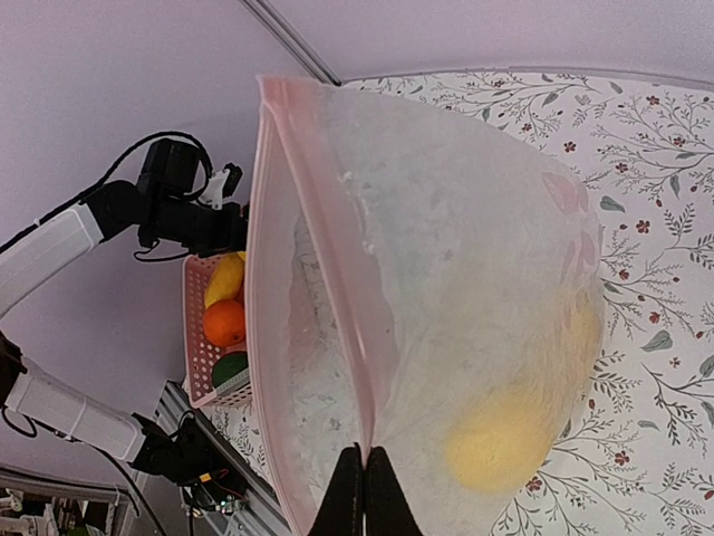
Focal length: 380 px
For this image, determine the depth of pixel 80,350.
53.5 centimeters
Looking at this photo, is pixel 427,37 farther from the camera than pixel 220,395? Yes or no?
Yes
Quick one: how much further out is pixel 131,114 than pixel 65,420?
18.5 centimeters
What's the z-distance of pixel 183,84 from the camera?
57.4 centimeters
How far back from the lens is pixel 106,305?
56.2 centimeters
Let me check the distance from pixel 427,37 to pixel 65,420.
76.8 centimeters
